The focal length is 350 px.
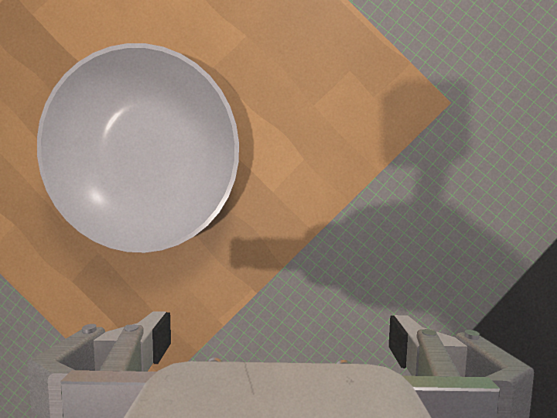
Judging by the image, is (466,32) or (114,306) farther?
(114,306)

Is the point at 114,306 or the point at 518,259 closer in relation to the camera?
the point at 518,259

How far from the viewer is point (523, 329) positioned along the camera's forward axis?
1005mm

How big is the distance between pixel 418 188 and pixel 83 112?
0.828 feet

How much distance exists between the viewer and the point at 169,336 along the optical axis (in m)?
0.144

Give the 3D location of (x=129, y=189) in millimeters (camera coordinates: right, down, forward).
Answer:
(-114, -15, 267)

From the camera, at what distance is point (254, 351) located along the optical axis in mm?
274

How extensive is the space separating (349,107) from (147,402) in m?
0.232

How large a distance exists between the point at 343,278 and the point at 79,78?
0.780ft

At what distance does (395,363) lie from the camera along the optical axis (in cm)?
26.8

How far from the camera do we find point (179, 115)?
0.856 feet

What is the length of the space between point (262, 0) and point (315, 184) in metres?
0.141

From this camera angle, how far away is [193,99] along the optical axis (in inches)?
9.92

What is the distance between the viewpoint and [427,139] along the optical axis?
25.6 cm

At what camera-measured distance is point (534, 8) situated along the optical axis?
246mm

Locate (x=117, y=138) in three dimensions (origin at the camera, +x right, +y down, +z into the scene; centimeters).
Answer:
(-12.2, -5.4, 26.5)
